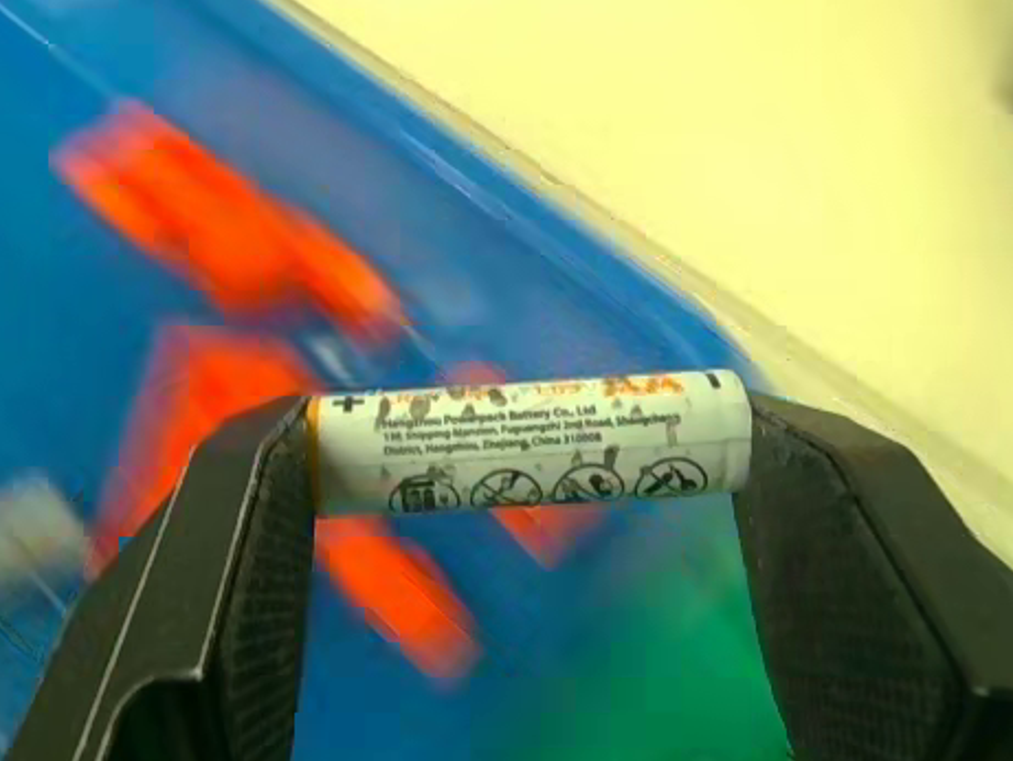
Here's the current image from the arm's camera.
The z-distance from the camera to the small silver-grey cylindrical battery is nine centimetres.
